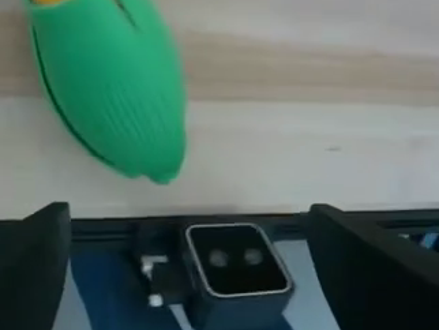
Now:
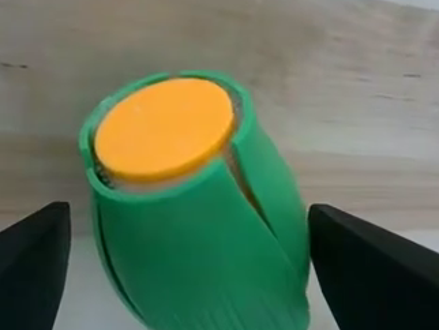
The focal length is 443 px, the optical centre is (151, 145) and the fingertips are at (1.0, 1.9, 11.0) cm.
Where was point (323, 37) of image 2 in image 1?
out of view
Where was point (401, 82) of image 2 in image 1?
out of view
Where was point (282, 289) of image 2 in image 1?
[154, 83]
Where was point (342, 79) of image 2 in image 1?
out of view
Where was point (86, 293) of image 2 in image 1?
[49, 143]
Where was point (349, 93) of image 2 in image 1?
out of view
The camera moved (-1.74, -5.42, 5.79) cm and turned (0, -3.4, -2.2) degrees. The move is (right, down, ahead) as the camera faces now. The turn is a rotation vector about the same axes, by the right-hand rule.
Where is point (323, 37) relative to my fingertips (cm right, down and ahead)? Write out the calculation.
In image 1: out of view, so can't triangulate
Depth by eye ~ 12.1 cm
Right of the camera = (x - centre x) * depth / focal length = (323 - 151) * 12.1 / 443 = 4.7 cm
Down from the camera = (y - centre y) * depth / focal length = (37 - 145) * 12.1 / 443 = -2.9 cm
From the fingertips = (right, down, depth) - fingertips = (4.7, -2.9, 12.1) - (1.0, 1.9, 11.0) = (3.7, -4.8, 1.1) cm
Would closing now pinch that exact spot? no
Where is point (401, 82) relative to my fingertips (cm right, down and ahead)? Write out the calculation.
In image 1: out of view, so can't triangulate
Depth by eye ~ 13.5 cm
Right of the camera = (x - centre x) * depth / focal length = (401 - 151) * 13.5 / 443 = 7.6 cm
Down from the camera = (y - centre y) * depth / focal length = (82 - 145) * 13.5 / 443 = -1.9 cm
From the fingertips = (right, down, depth) - fingertips = (7.6, -1.9, 13.5) - (1.0, 1.9, 11.0) = (6.6, -3.8, 2.5) cm
Would closing now pinch that exact spot? no
